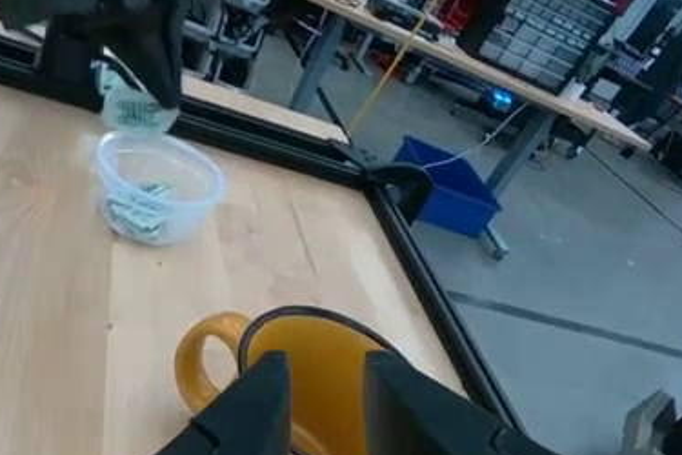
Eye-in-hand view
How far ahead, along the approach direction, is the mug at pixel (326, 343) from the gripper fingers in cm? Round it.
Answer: 20cm
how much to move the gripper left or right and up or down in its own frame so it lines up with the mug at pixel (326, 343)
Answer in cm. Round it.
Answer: right: 2cm and down: 10cm
